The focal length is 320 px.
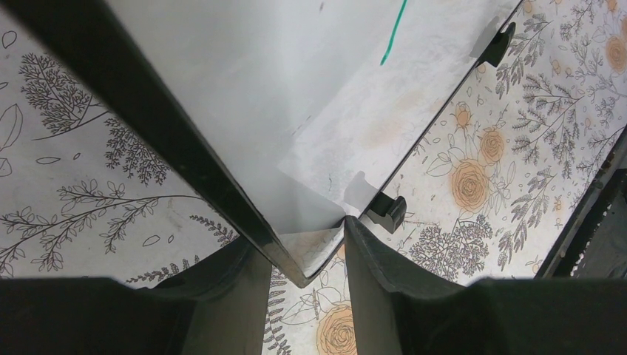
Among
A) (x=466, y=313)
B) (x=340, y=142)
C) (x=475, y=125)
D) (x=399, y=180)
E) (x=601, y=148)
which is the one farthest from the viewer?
(x=601, y=148)

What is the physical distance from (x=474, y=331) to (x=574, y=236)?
34.4 cm

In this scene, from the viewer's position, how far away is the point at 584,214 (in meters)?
0.30

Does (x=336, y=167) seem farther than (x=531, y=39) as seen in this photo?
No

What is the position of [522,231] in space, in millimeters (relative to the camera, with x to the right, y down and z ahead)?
(176, 43, 268)

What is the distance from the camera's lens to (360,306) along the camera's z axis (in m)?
0.10

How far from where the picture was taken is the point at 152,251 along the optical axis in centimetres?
16.1

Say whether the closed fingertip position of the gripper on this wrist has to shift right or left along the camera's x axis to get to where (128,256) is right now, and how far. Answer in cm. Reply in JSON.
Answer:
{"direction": "left", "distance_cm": 9.1}

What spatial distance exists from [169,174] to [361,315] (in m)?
0.12

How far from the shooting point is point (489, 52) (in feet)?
0.78

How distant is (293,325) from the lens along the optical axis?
0.19 metres

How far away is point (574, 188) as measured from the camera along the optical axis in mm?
299

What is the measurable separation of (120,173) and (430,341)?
6.29 inches

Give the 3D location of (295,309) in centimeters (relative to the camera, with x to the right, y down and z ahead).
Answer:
(-1.2, 7.7, 18.9)

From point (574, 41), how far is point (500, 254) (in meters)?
0.23

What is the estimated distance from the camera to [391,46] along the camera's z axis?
0.253ft

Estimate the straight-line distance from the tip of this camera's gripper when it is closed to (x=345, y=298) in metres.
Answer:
0.08

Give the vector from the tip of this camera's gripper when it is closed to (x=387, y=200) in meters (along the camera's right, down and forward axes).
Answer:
(0.045, -0.007, 0.039)

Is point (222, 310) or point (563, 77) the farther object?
point (563, 77)

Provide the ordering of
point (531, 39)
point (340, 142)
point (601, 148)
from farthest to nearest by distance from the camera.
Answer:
point (601, 148) → point (531, 39) → point (340, 142)

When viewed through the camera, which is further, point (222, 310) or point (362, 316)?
point (362, 316)

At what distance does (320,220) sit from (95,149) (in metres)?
0.12

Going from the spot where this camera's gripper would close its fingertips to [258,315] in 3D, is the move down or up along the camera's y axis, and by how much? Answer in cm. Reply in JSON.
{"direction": "down", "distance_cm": 2.6}

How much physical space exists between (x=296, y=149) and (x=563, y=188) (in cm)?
32.4

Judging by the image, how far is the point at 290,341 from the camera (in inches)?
7.36

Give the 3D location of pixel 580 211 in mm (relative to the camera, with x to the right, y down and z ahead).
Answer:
(255, 30, 302)

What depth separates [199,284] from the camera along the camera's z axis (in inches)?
2.81
